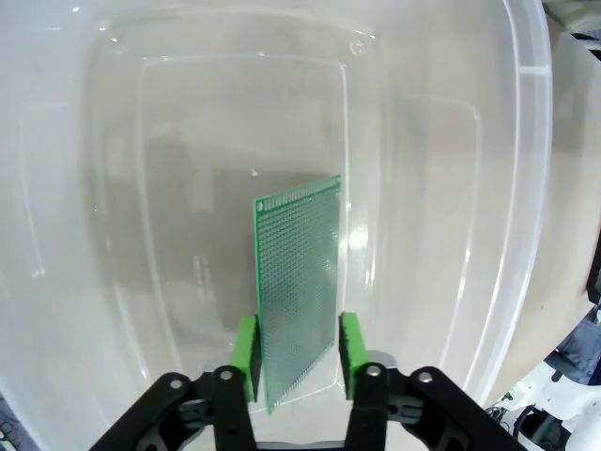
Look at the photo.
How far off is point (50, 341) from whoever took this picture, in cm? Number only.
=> 14.6
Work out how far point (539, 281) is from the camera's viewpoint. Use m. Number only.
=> 0.388
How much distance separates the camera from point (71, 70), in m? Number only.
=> 0.114
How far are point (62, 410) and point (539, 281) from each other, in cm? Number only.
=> 54.3
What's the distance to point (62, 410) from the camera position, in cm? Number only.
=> 16.0
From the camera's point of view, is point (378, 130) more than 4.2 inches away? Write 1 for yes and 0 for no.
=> 1
